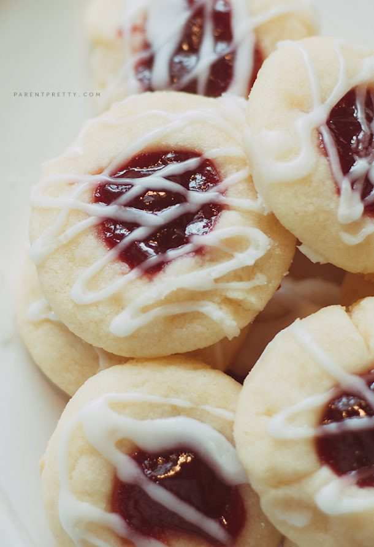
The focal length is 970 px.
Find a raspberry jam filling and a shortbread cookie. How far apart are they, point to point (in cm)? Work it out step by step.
Raspberry jam filling: pixel (183, 487), depth ≈ 17.6 cm
Shortbread cookie: pixel (157, 229), depth ≈ 18.3 cm
Gap across the image ≈ 4.7 cm
Depth gap = 18.3 - 17.6 = 0.7 cm
Distance = √(gap across the image² + depth gap²) = √(4.7² + 0.7²) = 4.8 cm
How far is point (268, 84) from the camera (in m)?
0.18
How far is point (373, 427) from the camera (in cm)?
16.6
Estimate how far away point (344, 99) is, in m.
0.18
